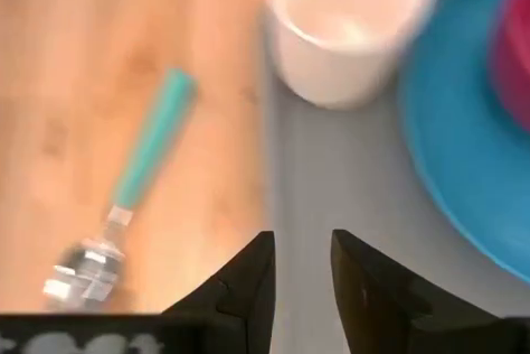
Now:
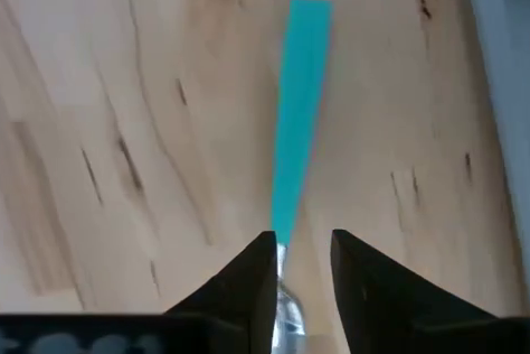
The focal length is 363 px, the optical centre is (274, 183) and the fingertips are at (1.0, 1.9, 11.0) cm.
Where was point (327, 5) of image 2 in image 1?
[192, 82]
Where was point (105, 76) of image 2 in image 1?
[74, 89]
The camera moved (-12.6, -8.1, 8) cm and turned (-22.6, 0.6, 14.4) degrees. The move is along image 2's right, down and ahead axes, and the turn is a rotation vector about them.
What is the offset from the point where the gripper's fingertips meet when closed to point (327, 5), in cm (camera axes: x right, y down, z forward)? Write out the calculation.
In image 1: (192, 82)
Lens distortion: small
Without the rotation = (192, 82) rotated by (22.6, -0.6, -14.4) degrees = (123, -68)
Parallax in x = 123 - 327 = -204 px
Pixels from centre = 123 - 274 = -151 px
Depth = (focal length * move right - pixels from centre * move ahead) / parallax = (363 * (-12.6) - (-151) * 8) / (-204) = (-4573.8 - (-1208)) / (-204) = -3365.8 / (-204) = 16.5 cm
Right of the camera = (x - centre x) * depth / focal length = (327 - 274) * 16.5 / 363 = 2.4 cm
Down from the camera = (y - centre y) * depth / focal length = (5 - 183) * 16.5 / 363 = -8.1 cm
From the fingertips = (right, down, depth) - fingertips = (2.4, -8.1, 16.5) - (1.0, 1.9, 11.0) = (1.4, -10.0, 5.5) cm
Between the fingers? no
